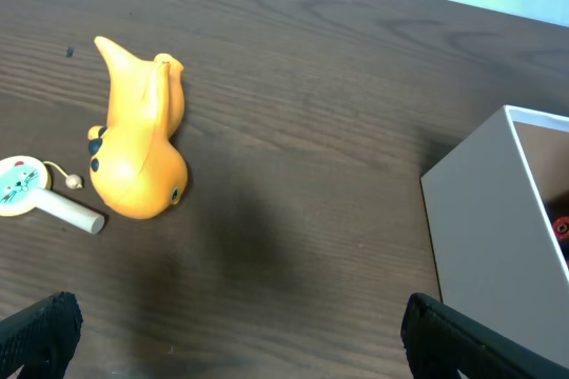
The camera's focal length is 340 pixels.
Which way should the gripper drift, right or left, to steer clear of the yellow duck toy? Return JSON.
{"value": "right"}
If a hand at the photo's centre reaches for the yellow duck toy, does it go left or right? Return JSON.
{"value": "left"}
